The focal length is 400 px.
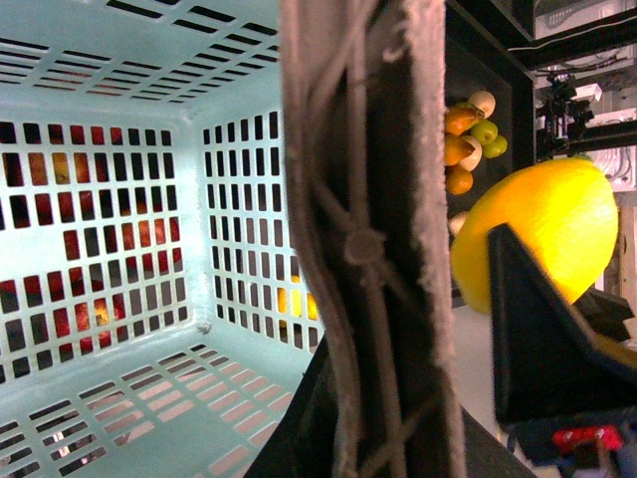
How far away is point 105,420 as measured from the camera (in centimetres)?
25.5

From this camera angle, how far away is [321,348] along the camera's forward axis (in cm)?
8.4

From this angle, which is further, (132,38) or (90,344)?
(90,344)

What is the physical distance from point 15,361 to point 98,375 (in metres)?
0.053

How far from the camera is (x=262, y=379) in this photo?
0.298 meters

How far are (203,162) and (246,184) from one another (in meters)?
0.042

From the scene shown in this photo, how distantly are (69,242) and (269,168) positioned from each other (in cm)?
15.1

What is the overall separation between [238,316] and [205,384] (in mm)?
67

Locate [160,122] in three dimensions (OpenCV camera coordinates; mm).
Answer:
(-124, -95, 311)

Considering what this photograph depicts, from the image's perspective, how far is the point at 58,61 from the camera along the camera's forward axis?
20.0cm

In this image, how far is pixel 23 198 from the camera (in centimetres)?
26.1

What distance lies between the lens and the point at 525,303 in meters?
0.166

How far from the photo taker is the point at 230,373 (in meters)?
0.307

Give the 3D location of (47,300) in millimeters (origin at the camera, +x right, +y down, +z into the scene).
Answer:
(-186, 39, 270)

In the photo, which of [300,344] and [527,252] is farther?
[300,344]

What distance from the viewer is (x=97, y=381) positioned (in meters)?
0.292

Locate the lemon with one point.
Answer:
[542, 234]
